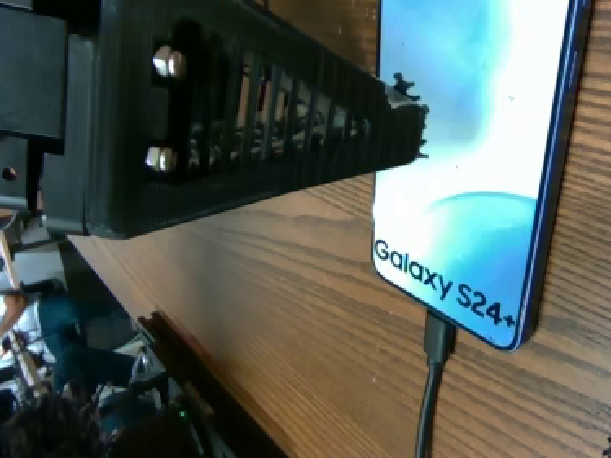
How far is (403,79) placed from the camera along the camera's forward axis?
18.2 centimetres

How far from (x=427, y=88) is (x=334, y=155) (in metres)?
0.06

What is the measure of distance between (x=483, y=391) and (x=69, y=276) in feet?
11.88

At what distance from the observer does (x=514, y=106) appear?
147mm

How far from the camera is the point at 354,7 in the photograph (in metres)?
0.20

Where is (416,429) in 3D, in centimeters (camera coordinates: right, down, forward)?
(5.1, 9.2, 23.9)

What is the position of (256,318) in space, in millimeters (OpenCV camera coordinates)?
(-31, 58, 353)

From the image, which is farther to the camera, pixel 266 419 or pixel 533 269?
pixel 266 419

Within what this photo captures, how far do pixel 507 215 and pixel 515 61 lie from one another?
4.7cm

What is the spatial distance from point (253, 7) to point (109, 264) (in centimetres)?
61.7

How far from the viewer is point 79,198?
118 millimetres

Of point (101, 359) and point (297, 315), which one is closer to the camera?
point (297, 315)

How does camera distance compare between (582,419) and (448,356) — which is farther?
(448,356)

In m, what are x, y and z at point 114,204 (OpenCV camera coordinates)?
(-0.040, -0.005, 0.118)

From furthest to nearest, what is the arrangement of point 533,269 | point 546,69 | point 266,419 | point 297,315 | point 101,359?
point 101,359 > point 266,419 > point 297,315 > point 533,269 > point 546,69

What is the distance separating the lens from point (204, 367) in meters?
0.47

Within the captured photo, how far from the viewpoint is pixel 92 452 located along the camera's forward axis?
9.4cm

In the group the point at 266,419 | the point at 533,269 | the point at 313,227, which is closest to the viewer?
the point at 533,269

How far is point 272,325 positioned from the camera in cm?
33.6

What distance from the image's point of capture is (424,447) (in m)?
0.23

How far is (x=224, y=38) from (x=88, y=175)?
0.04 metres

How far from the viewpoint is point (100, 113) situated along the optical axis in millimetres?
113

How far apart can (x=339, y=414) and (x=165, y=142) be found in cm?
21.9
